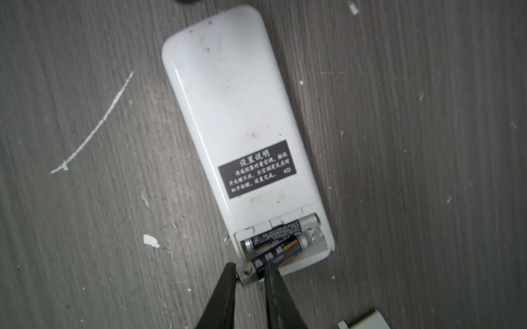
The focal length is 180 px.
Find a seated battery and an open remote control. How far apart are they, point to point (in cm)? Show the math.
Seated battery: at (274, 235), depth: about 9.8 cm
Open remote control: at (228, 114), depth: about 9.2 cm
Difference across the image: about 6.3 cm
Depth difference = 9.8 - 9.2 = 0.6 cm
Total distance = sqrt(difference across the image^2 + depth difference^2) = sqrt(6.3^2 + 0.6^2) = 6.3 cm
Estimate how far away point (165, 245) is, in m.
0.118
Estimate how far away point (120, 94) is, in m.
0.110
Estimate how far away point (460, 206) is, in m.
0.113
